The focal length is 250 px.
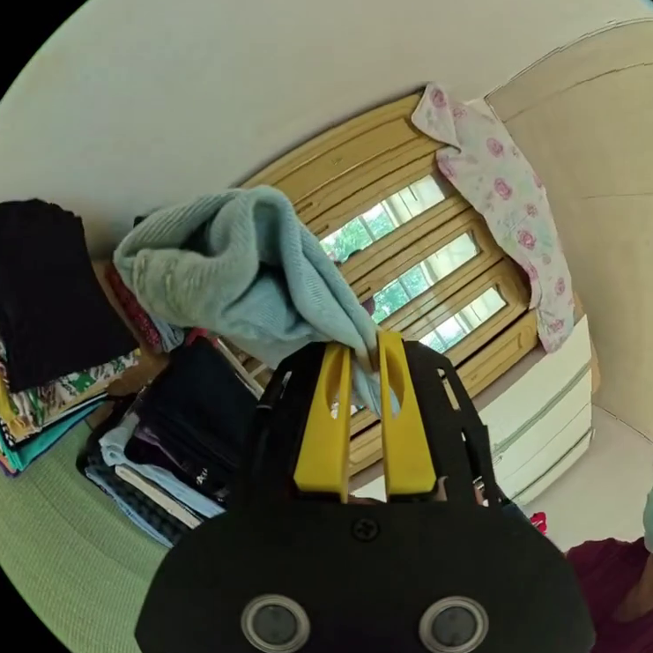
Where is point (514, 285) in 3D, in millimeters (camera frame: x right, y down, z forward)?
(1370, -335, 1481)

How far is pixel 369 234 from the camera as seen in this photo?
1.443m

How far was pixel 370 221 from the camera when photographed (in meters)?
1.428

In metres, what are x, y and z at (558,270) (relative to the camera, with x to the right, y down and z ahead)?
(1.712, -0.463, 1.308)

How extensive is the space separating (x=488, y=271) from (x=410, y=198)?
750 millimetres

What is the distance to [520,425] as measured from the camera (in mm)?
1665

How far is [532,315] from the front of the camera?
59.85 inches

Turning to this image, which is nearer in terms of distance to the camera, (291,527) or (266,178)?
(291,527)

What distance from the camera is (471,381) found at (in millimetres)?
1653

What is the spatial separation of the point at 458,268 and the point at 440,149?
0.826 meters

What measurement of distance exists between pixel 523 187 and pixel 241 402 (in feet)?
6.863

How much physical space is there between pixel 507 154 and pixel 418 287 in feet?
4.164

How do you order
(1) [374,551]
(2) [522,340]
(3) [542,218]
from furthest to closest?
(2) [522,340]
(3) [542,218]
(1) [374,551]

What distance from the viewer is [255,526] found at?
46mm

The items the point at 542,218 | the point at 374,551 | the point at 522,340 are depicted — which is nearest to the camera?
the point at 374,551

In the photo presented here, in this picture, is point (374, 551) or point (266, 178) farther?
point (266, 178)

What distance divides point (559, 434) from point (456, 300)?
6.693 feet

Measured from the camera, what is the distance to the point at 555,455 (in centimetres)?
174.1

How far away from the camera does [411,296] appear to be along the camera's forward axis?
1.540m

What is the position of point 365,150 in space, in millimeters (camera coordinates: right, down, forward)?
(199, -1093, 1311)

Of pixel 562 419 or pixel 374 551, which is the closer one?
pixel 374 551

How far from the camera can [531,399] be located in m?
1.615

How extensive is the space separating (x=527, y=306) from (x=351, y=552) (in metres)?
2.097
